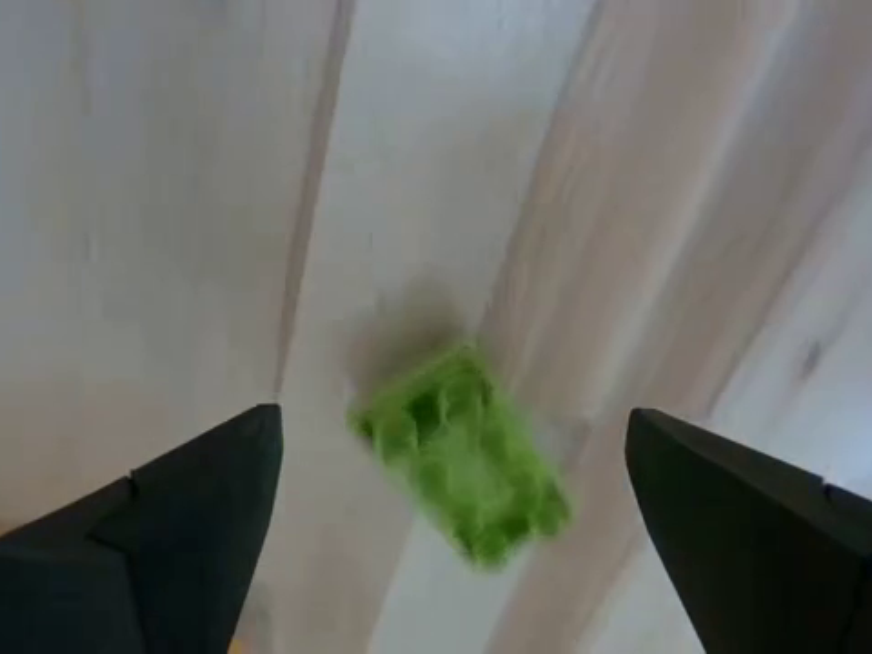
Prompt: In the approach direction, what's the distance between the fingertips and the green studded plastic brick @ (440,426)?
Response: 2.0 centimetres

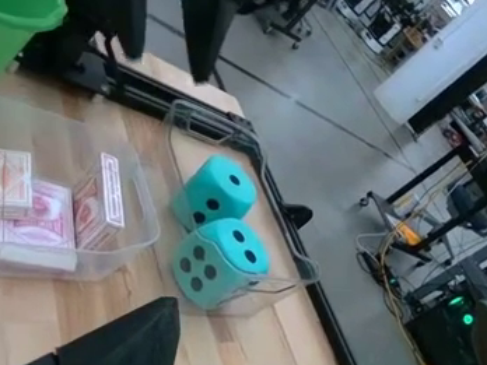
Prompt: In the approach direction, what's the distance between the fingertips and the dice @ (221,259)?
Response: 36.0 centimetres

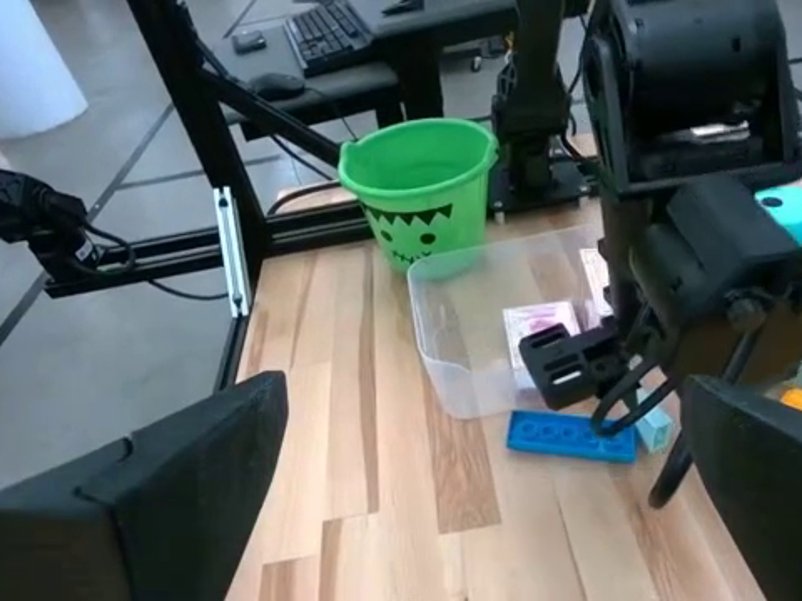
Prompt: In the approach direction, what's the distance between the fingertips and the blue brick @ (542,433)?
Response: 27.3 centimetres

